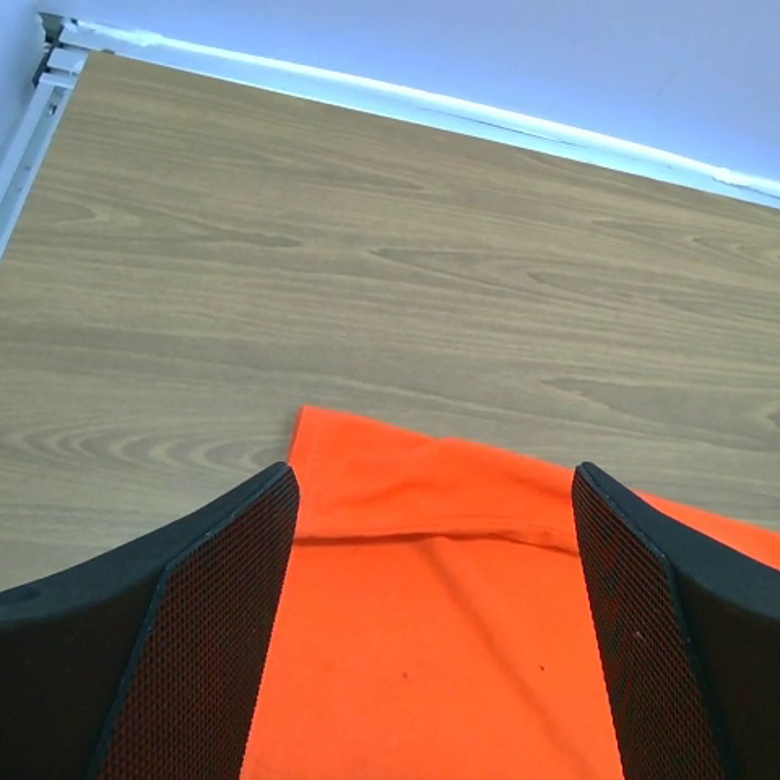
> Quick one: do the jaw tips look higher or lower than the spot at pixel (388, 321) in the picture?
lower
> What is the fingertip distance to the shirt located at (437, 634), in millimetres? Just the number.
245
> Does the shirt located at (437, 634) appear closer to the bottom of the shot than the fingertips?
yes
